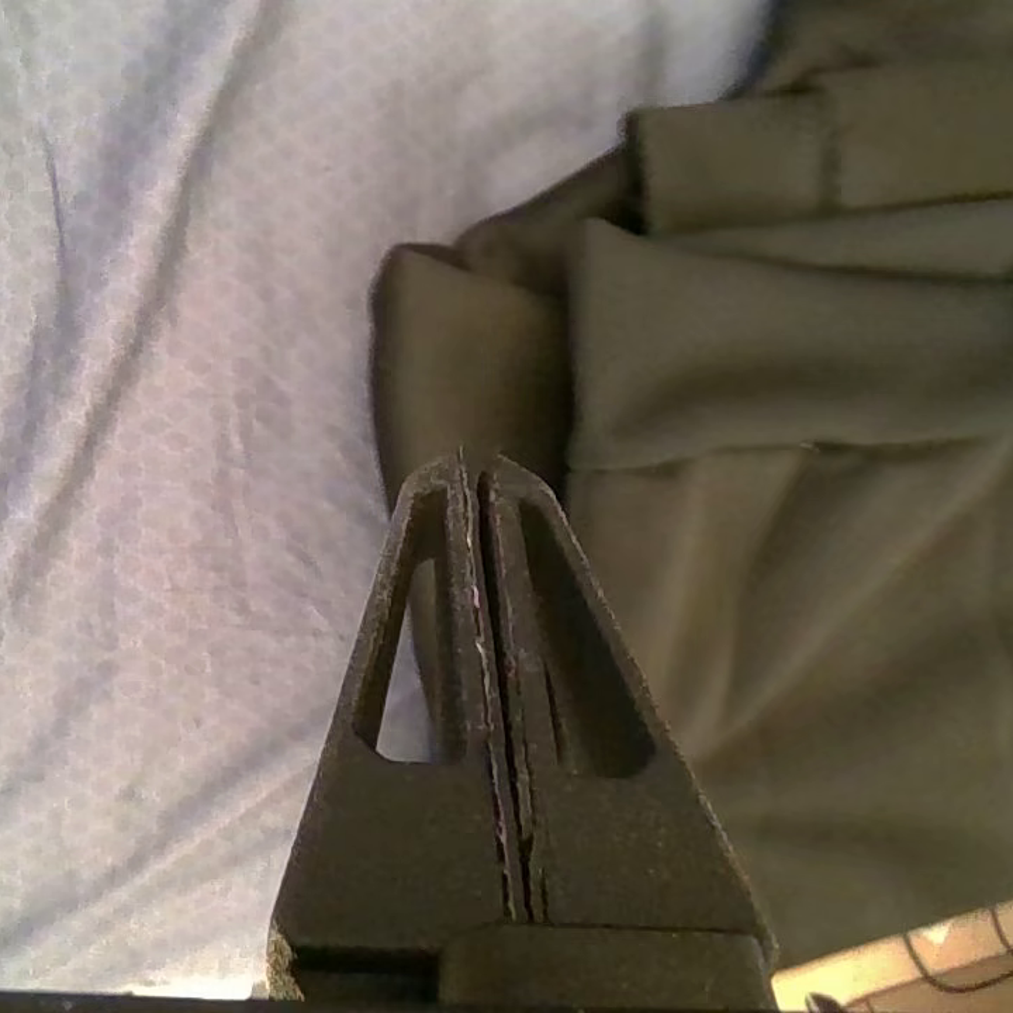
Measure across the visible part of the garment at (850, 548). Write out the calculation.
Real span ≈ 30.2 cm
Edge pixels: (821, 72), (875, 937)
Span in pixels = sqrt((875 - 821)^2 + (937 - 72)^2) = 867 px
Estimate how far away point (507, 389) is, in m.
0.24
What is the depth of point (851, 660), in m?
0.31
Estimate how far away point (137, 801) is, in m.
0.27
